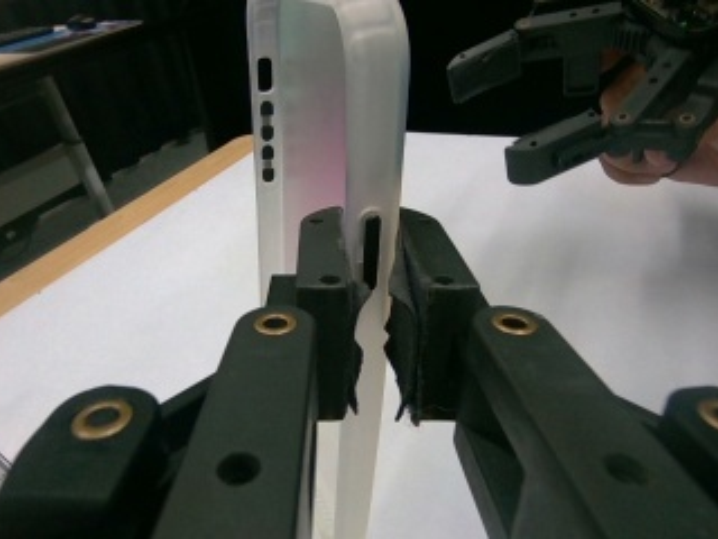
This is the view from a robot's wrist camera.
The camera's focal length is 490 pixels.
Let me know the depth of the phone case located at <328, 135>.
~0.145 meters.
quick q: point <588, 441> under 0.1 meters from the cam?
Yes.
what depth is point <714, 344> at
~0.293 meters.
